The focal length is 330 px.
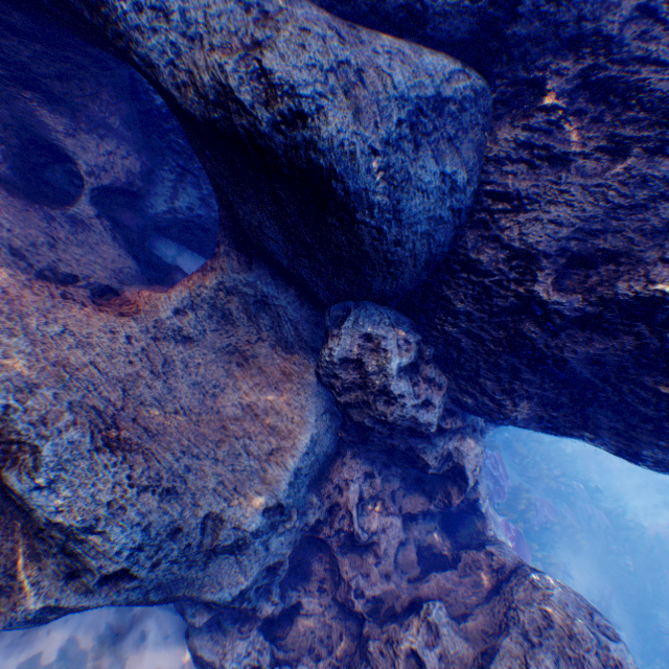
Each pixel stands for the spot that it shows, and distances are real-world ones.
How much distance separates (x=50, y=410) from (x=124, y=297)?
1.43 metres

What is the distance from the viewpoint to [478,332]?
3.18 metres

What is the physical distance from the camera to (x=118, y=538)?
243 centimetres

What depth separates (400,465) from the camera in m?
4.24

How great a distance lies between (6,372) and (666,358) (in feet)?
16.2

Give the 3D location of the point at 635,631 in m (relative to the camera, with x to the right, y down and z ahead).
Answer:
(10.00, 9.90, 11.13)

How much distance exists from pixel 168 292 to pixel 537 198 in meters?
3.47

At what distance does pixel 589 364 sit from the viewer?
2.76 meters

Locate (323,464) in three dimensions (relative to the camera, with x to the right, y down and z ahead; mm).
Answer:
(-131, 1548, 3979)

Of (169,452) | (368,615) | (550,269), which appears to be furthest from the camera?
(368,615)

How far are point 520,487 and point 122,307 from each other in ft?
40.4

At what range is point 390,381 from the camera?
124 inches

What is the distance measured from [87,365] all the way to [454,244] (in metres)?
3.36

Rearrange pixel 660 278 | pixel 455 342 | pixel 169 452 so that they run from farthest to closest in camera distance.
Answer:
pixel 455 342 > pixel 169 452 > pixel 660 278

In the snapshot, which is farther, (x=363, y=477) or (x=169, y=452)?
(x=363, y=477)

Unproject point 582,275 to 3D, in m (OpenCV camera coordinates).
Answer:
(1.95, -0.46, 2.62)

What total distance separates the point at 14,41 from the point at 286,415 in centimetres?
409

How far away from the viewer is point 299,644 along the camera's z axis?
3.85 metres

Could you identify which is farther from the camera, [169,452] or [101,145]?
[101,145]

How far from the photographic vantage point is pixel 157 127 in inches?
158

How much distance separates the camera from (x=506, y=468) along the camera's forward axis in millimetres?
11883

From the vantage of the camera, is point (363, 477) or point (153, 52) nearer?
point (153, 52)

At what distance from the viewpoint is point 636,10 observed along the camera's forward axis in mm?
2191
